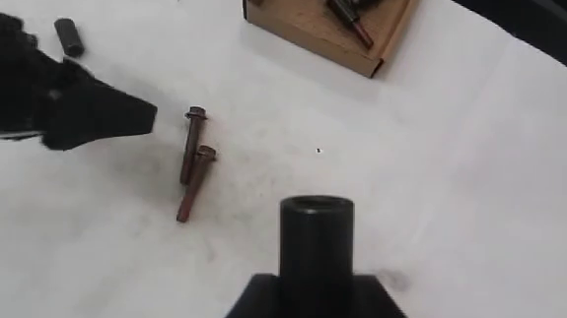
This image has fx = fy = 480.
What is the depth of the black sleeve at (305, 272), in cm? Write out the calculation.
Physical size ≈ 1.7 cm
Edge pixels: (279, 272), (352, 274)
Size in pixels = sqrt((352 - 279)^2 + (274 - 272)^2) = 73 px
Depth = focal length * physical size / size in pixels = 480 * 1.7 / 73 = 11.2 cm
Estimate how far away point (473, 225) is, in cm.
48.2
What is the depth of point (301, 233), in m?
0.111
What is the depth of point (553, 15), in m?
0.565
